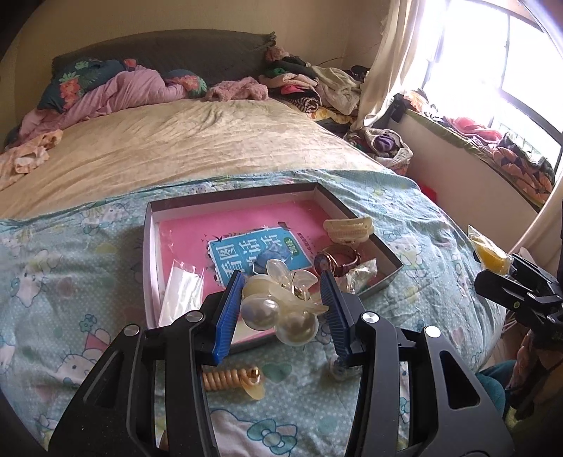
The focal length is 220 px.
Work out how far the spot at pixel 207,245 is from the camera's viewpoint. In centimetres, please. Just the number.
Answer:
27.9
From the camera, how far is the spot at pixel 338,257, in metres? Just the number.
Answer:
0.285
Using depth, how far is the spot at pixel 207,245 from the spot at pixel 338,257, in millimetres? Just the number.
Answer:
179
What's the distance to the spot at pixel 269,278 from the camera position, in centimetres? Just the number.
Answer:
11.0
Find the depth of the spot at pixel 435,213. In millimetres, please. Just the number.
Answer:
458
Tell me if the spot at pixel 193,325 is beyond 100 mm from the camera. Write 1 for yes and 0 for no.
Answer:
0
